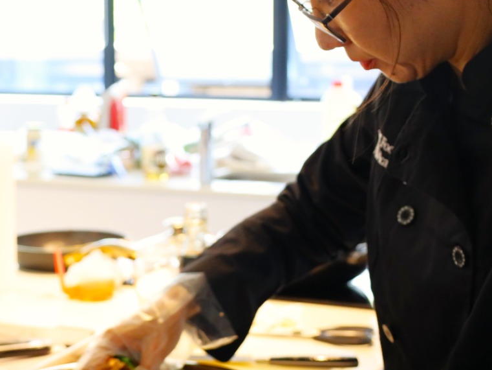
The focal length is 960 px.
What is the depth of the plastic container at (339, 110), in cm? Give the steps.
Edges: (361, 97), (321, 139)
Actual span ≈ 20.9 cm
Apparent span = √((361 - 321)² + (139 - 97)²) = 58 px
Depth = focal length · actual span / apparent span = 960 · 20.9 / 58 = 345.9 cm
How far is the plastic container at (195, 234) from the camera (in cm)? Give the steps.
Edges: (188, 202), (184, 267)
Actual span ≈ 14.3 cm
Apparent span = √((188 - 184)² + (267 - 202)²) = 65 px
Depth = focal length · actual span / apparent span = 960 · 14.3 / 65 = 211.2 cm
